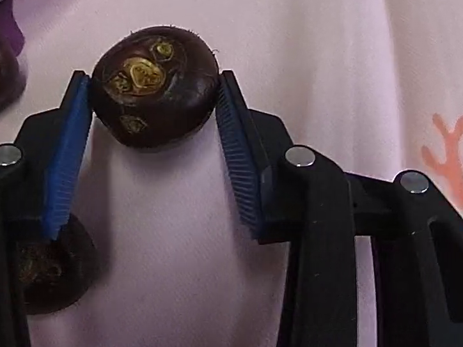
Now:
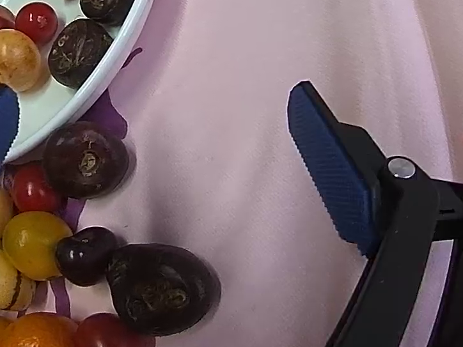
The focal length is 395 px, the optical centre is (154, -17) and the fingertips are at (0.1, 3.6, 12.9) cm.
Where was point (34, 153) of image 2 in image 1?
out of view
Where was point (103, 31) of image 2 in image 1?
out of view
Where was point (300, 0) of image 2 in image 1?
out of view
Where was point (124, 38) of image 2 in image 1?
out of view
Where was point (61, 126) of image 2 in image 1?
out of view
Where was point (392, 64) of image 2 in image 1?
[355, 52]
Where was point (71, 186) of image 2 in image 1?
out of view
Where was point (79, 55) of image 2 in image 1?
out of view
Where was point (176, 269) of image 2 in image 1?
[55, 234]
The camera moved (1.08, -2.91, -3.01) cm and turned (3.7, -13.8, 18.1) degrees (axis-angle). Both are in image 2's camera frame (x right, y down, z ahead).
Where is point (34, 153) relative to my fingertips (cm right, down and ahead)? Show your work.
Match in image 1: out of view, so can't triangulate
Depth by eye: about 19.9 cm
Right of the camera: about -6.7 cm
Down from the camera: about 9.5 cm
From the fingertips = (right, down, depth) - fingertips = (-6.7, 9.5, 19.9) - (0.1, 3.6, 12.9) = (-6.8, 5.9, 7.0) cm
Is that point where the fingertips would close? no
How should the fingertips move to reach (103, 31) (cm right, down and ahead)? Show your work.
Match in image 1: out of view, so can't triangulate
Depth by eye: about 22.2 cm
Right of the camera = (x - centre x) * depth / focal length = (103 - 154) * 22.2 / 395 = -2.9 cm
Down from the camera = (y - centre y) * depth / focal length = (31 - (-17)) * 22.2 / 395 = 2.7 cm
From the fingertips = (right, down, depth) - fingertips = (-2.9, 2.7, 22.2) - (0.1, 3.6, 12.9) = (-3.0, -0.9, 9.3) cm
Is that point where the fingertips would close? no
